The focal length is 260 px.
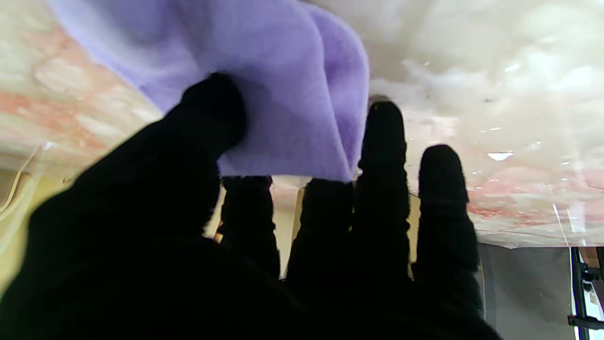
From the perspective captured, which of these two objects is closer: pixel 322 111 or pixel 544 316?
pixel 322 111

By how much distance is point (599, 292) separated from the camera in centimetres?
58.6

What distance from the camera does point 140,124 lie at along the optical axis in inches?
6.27

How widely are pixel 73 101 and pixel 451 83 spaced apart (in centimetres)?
19.2

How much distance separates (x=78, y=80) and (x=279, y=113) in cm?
10.8

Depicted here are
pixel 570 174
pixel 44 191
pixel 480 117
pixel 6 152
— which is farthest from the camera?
pixel 44 191

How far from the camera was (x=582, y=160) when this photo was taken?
0.471 ft

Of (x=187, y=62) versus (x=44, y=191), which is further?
(x=44, y=191)

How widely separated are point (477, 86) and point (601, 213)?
0.267 meters

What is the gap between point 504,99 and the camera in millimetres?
104

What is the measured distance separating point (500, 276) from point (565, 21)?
2.330ft

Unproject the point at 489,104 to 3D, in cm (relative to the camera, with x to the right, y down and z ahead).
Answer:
(7.8, -2.6, 10.8)

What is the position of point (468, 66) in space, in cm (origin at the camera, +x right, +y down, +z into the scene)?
(5.7, -3.5, 9.0)

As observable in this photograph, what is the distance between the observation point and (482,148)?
0.475 ft

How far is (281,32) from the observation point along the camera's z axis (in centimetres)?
7.9

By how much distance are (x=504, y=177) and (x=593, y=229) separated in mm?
249

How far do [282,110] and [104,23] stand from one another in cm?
6.4

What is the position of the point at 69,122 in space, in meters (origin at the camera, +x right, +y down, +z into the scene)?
(-0.158, -0.030, 0.171)

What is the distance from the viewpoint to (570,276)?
0.600 meters

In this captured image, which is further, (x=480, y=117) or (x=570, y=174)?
(x=570, y=174)

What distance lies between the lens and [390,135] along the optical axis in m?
0.101

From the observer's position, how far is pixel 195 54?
9.1 cm

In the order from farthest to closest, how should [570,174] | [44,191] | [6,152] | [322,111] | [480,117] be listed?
[44,191] → [6,152] → [570,174] → [480,117] → [322,111]
